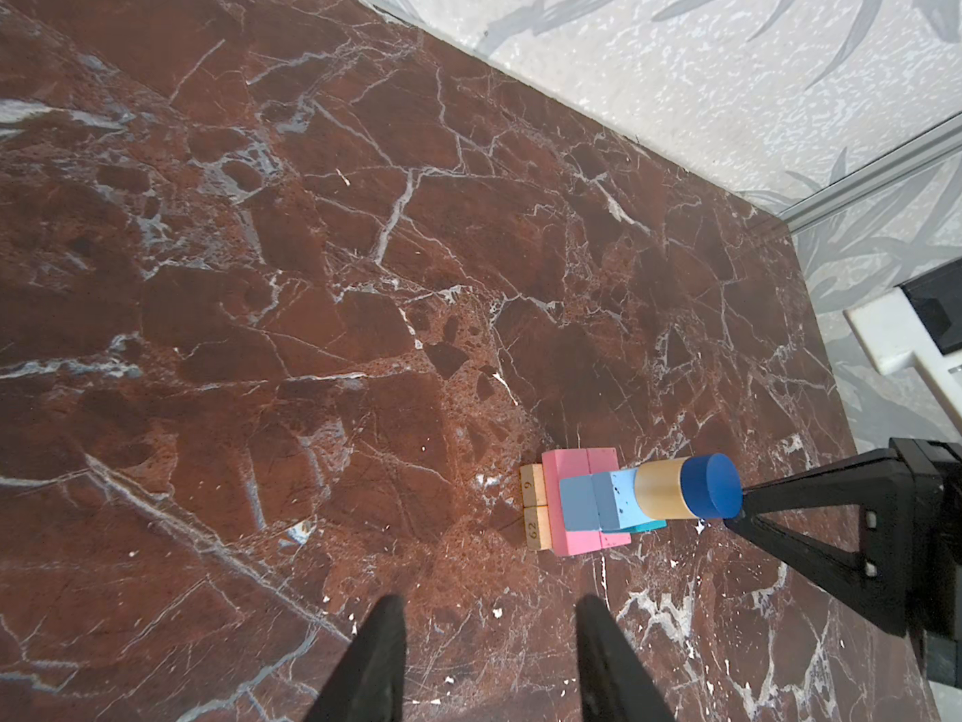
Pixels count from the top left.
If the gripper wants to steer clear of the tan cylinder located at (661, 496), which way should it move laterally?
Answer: left
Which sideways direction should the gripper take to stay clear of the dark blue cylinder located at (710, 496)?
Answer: left
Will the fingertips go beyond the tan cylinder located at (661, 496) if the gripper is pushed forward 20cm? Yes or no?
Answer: yes
